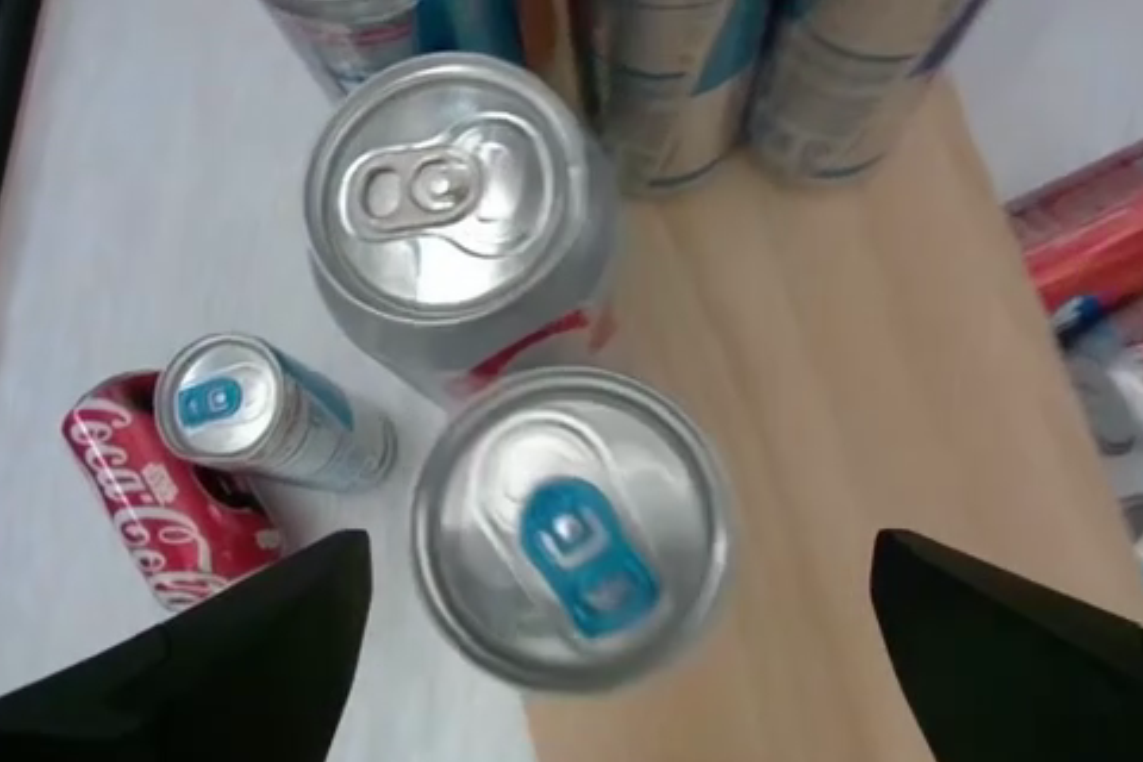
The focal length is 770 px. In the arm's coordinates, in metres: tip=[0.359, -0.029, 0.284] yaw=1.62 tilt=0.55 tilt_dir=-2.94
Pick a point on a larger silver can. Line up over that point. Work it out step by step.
Larger silver can: pixel (570, 534)
Spot straight below the gripper: (614, 562)
Error right in the image ≈ -0.007 m
Error up in the image ≈ 0.004 m
Image right, in the arm's axes = (cos(yaw), sin(yaw)) = (cos(1.62), sin(1.62)) = (-0.049, 0.999)
Image up, in the arm's axes = (-sin(yaw), cos(yaw)) = (-0.999, -0.049)
Move = error right · image right + error up · image up = -0.007 · (-0.049, 0.999) + 0.004 · (-0.999, -0.049) = (-0.004, -0.007) m
Target = tip + move = (0.359, -0.029) + (-0.004, -0.007) = (0.355, -0.036) m
Length of the move = √((-0.004)² + (-0.007)²) = 0.008 m
Lined up already (within 0.02 m)? 0.008 < 0.02, so yes
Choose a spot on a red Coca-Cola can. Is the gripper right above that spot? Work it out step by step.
Red Coca-Cola can: pixel (1125, 227)
Spot straight below the gripper: (614, 562)
Error right in the image ≈ 0.223 m
Error up in the image ≈ 0.145 m
Image right, in the arm's axes = (cos(yaw), sin(yaw)) = (cos(1.62), sin(1.62)) = (-0.049, 0.999)
Image up, in the arm's axes = (-sin(yaw), cos(yaw)) = (-0.999, -0.049)
Move = error right · image right + error up · image up = 0.223 · (-0.049, 0.999) + 0.145 · (-0.999, -0.049) = (-0.156, 0.216) m
Target = tip + move = (0.359, -0.029) + (-0.156, 0.216) = (0.203, 0.187) m
Length of the move = √((-0.156)² + 0.216²) = 0.266 m
Lined up (within 0.02 m)? 0.266 ≥ 0.02, so no
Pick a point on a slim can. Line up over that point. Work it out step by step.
Slim can: pixel (258, 417)
Spot straight below the gripper: (614, 562)
Error right in the image ≈ -0.131 m
Error up in the image ≈ 0.056 m
Image right, in the arm's axes = (cos(yaw), sin(yaw)) = (cos(1.62), sin(1.62)) = (-0.049, 0.999)
Image up, in the arm's axes = (-sin(yaw), cos(yaw)) = (-0.999, -0.049)
Move = error right · image right + error up · image up = -0.131 · (-0.049, 0.999) + 0.056 · (-0.999, -0.049) = (-0.050, -0.134) m
Target = tip + move = (0.359, -0.029) + (-0.050, -0.134) = (0.309, -0.163) m
Length of the move = √((-0.050)² + (-0.134)²) = 0.143 m
Lined up already (within 0.02 m)? 0.143 ≥ 0.02, so no
